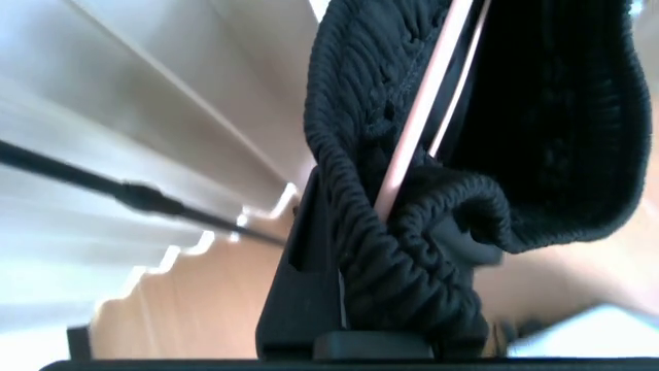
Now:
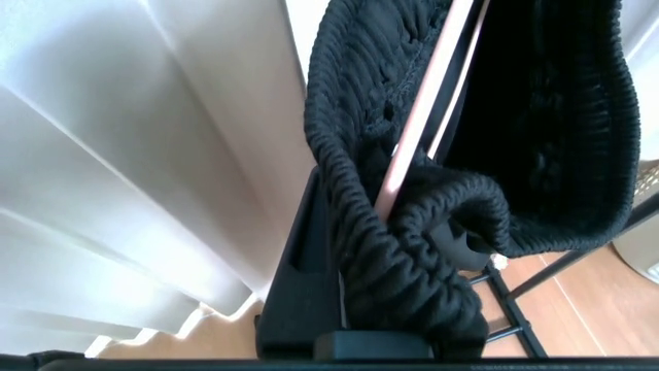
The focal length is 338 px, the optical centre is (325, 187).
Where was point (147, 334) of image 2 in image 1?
[209, 242]
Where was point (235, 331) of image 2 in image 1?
[281, 225]
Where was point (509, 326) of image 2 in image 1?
hidden
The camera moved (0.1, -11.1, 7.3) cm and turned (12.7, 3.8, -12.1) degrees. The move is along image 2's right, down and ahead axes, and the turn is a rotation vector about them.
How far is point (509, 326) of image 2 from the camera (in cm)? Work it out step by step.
Same point in image 1: hidden, so can't triangulate
Estimated depth: about 99.7 cm
